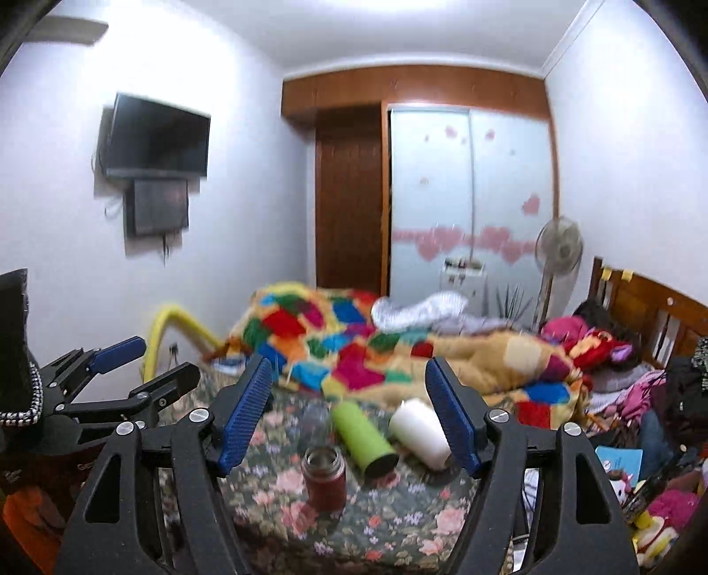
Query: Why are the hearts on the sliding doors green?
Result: The hearts on the sliding doors are actually pink, not green.
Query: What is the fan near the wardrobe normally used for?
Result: Moving air to cool people
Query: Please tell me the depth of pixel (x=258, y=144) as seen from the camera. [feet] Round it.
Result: About 7 ft.
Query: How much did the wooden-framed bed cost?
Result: I can't tell from the photo
